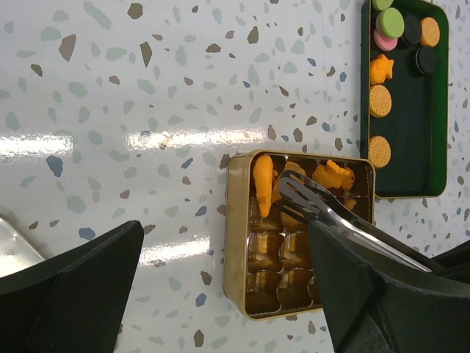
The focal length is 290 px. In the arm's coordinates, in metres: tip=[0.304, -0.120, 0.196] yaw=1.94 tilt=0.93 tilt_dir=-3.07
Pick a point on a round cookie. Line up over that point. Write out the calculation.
Round cookie: at (379, 146)
Where the gripper would land: (168, 204)
Error right in the image: about 0.303 m
Error up in the image: about 0.082 m
Image right, in the arm's axes = (cos(yaw), sin(yaw)) = (cos(1.94), sin(1.94)) = (-0.361, 0.933)
Image up, in the arm's axes = (-sin(yaw), cos(yaw)) = (-0.933, -0.361)
Move = error right * image right + error up * image up = 0.303 * (-0.361, 0.933) + 0.082 * (-0.933, -0.361) = (-0.186, 0.253) m
Goal = tip + move = (0.304, -0.120) + (-0.186, 0.253) = (0.118, 0.133) m
Distance to move = sqrt((-0.186)^2 + 0.253^2) = 0.314 m
Lined up before moving (within 0.02 m)? 0.314 >= 0.02, so no
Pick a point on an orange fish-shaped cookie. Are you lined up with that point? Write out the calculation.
Orange fish-shaped cookie: at (380, 66)
Where the gripper would land: (168, 204)
Error right in the image: about 0.300 m
Error up in the image: about 0.199 m
Image right, in the arm's axes = (cos(yaw), sin(yaw)) = (cos(1.94), sin(1.94)) = (-0.361, 0.933)
Image up, in the arm's axes = (-sin(yaw), cos(yaw)) = (-0.933, -0.361)
Move = error right * image right + error up * image up = 0.300 * (-0.361, 0.933) + 0.199 * (-0.933, -0.361) = (-0.294, 0.208) m
Goal = tip + move = (0.304, -0.120) + (-0.294, 0.208) = (0.010, 0.088) m
Distance to move = sqrt((-0.294)^2 + 0.208^2) = 0.360 m
Lined up (within 0.02 m)? 0.360 >= 0.02, so no
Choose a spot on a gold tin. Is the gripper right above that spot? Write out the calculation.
Gold tin: at (269, 282)
Where the gripper would land: (168, 204)
Error right in the image: about 0.113 m
Error up in the image: about -0.091 m
Image right, in the arm's axes = (cos(yaw), sin(yaw)) = (cos(1.94), sin(1.94)) = (-0.361, 0.933)
Image up, in the arm's axes = (-sin(yaw), cos(yaw)) = (-0.933, -0.361)
Move = error right * image right + error up * image up = 0.113 * (-0.361, 0.933) + (-0.091) * (-0.933, -0.361) = (0.044, 0.138) m
Goal = tip + move = (0.304, -0.120) + (0.044, 0.138) = (0.348, 0.018) m
Distance to move = sqrt(0.044^2 + 0.138^2) = 0.145 m
Lined up (within 0.02 m)? 0.145 >= 0.02, so no
